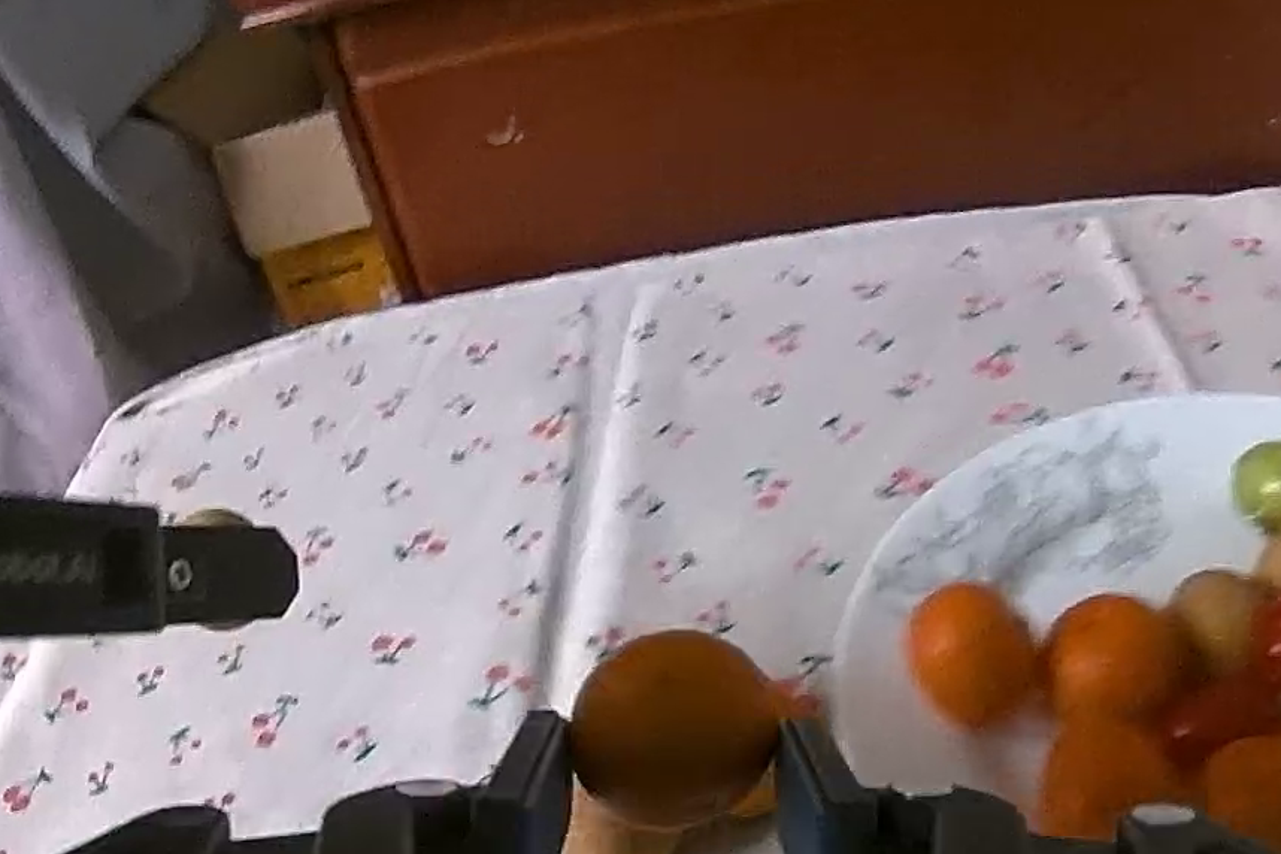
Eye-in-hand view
If the lens is focused on the brown fruit seen at column 669, row 738, should I tell the photographer to turn the focus farther or nearer to sharpen the orange seen at column 968, row 644?
(A) farther
(B) nearer
A
In a mirror-image copy of this picture, where would the orange seen at column 968, row 644 be relative to the brown fruit seen at column 669, row 738: right or left?
(A) left
(B) right
A
Which side of the brown fruit seen at column 669, row 738, right or left in the camera view, faces away from the orange seen at column 968, row 644?
(A) right
(B) left
B
